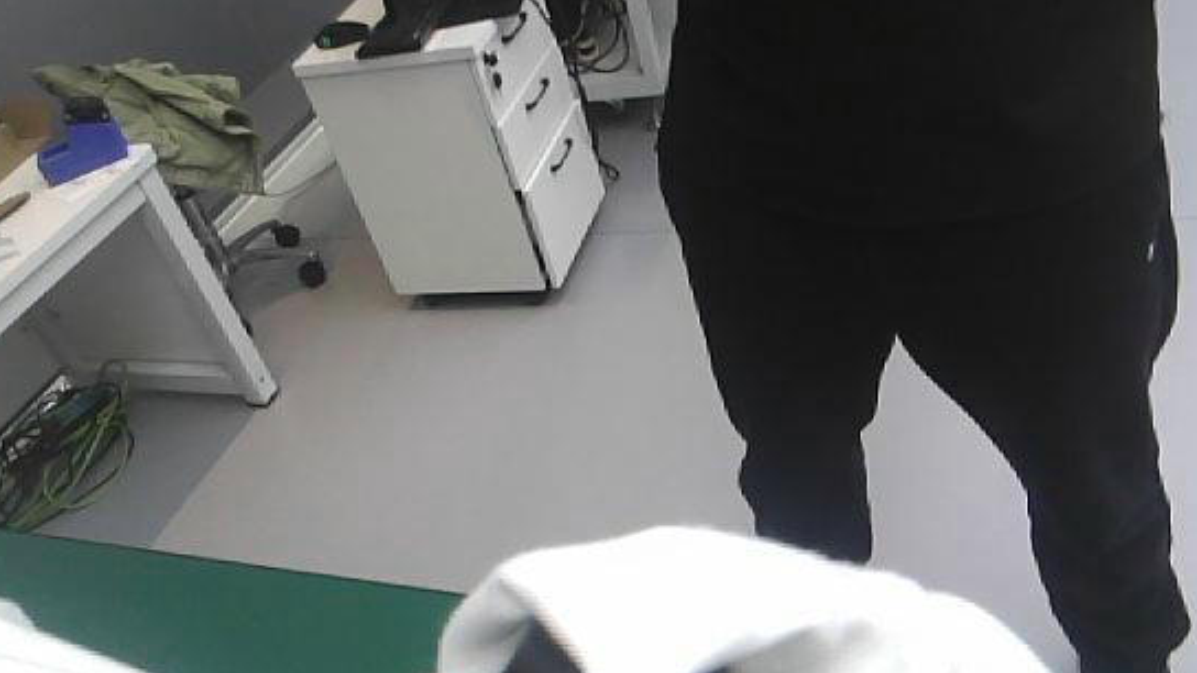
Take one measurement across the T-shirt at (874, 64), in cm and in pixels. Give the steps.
True size ~ 30.2 cm
Endpoints: (674, 64), (1156, 64)
Apparent size = 1156 - 674 = 482 px
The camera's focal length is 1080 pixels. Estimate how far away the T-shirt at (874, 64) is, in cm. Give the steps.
Depth = focal length * true size / apparent size = 1080 * 30.2 / 482 = 67.7 cm
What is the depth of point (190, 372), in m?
2.127
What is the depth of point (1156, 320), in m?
0.814
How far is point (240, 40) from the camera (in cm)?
268.7
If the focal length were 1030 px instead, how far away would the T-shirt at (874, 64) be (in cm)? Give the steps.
Depth = focal length * true size / apparent size = 1030 * 30.2 / 482 = 64.5 cm
